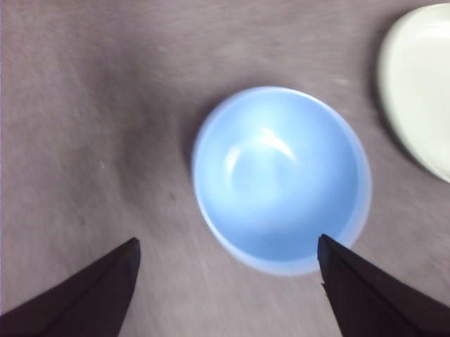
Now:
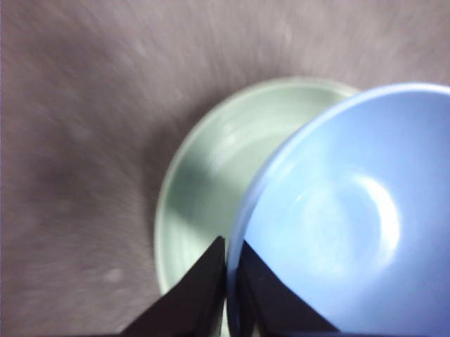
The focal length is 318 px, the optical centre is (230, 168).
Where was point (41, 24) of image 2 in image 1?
out of view
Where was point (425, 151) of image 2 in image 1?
out of view
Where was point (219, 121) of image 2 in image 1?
[429, 16]
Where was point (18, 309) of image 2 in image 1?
[297, 79]
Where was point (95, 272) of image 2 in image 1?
[337, 77]
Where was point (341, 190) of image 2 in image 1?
out of view
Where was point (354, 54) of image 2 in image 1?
out of view
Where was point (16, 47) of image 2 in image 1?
out of view
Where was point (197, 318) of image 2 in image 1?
on the gripper
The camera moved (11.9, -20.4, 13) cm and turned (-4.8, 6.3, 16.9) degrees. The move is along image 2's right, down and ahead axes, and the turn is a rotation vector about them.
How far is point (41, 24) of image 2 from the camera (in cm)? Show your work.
In image 1: out of view, so can't triangulate
Estimated depth ≈ 20.7 cm
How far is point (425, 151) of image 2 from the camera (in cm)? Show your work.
In image 1: out of view, so can't triangulate
Estimated depth ≈ 14.5 cm
